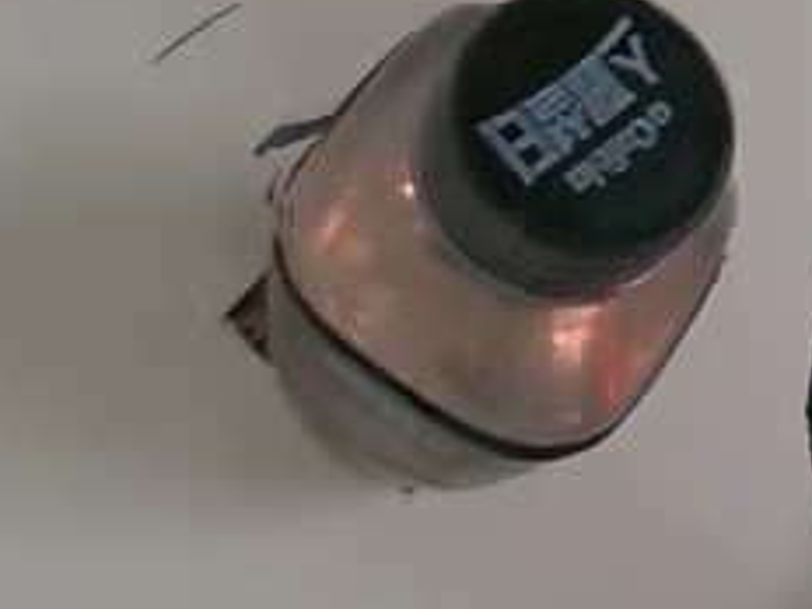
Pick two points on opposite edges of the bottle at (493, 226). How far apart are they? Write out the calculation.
Actual size: about 6.0 cm
Edges: (339, 111), (667, 356)
Apparent size = sqrt((667 - 339)^2 + (356 - 111)^2) = 409 px
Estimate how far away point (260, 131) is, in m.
0.34
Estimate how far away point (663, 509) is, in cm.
32.7
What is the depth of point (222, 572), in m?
0.31
